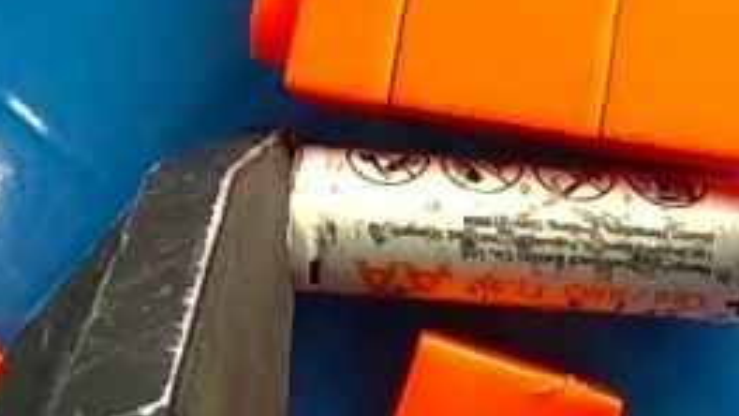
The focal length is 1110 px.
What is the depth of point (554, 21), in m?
0.10
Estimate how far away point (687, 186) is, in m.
0.10
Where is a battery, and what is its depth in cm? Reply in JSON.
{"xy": [408, 226], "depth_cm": 9.7}
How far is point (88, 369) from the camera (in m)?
0.07
